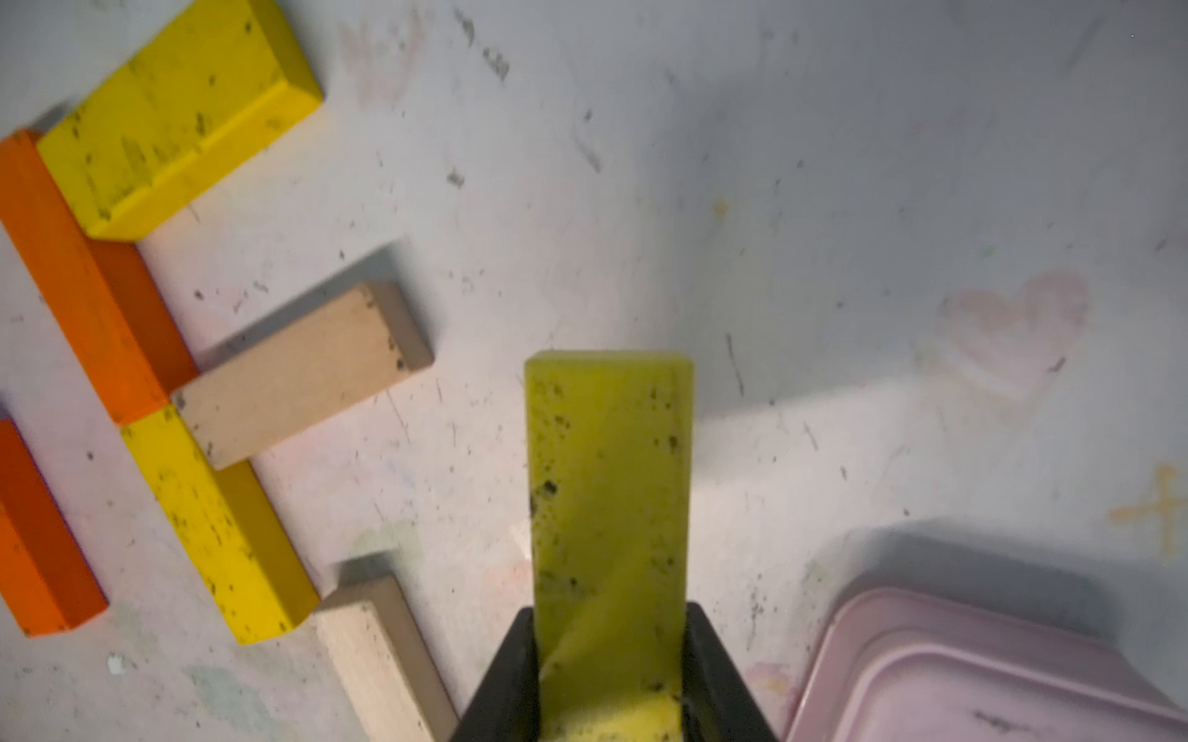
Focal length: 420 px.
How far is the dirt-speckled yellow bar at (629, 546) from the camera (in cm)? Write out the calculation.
Physical size ~ 2.7 cm
Edges: (531, 546), (687, 546)
Apparent size = 687 - 531 = 156 px
Distance from the camera = focal length * physical size / apparent size = 420 * 2.7 / 156 = 7.3 cm
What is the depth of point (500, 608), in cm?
16.0
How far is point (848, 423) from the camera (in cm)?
12.7
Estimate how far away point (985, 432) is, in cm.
12.2
